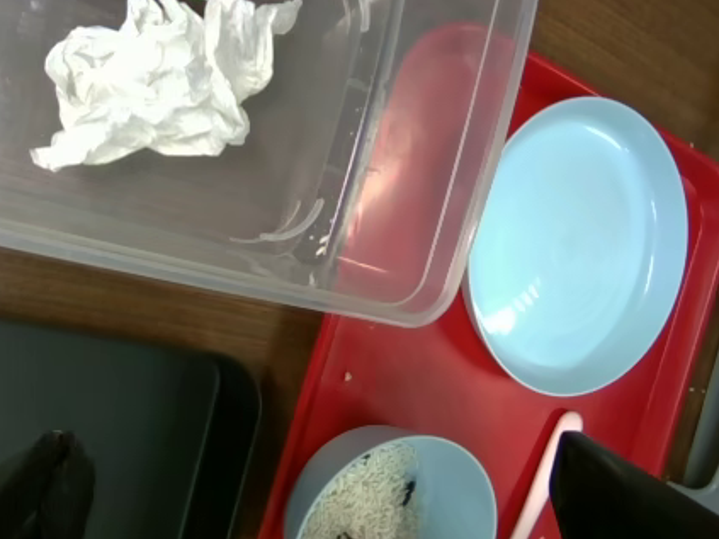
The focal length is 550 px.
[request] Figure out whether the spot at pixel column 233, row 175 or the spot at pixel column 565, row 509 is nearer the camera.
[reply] The spot at pixel column 565, row 509
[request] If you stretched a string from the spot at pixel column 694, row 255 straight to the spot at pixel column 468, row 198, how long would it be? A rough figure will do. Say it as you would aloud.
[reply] Thirty-one centimetres
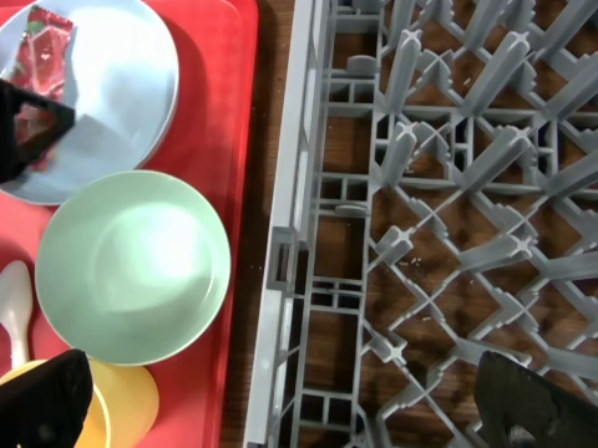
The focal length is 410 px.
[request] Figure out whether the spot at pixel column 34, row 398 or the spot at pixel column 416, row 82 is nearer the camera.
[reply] The spot at pixel column 34, row 398
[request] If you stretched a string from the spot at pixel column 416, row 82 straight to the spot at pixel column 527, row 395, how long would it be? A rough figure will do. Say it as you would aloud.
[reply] Twenty-five centimetres
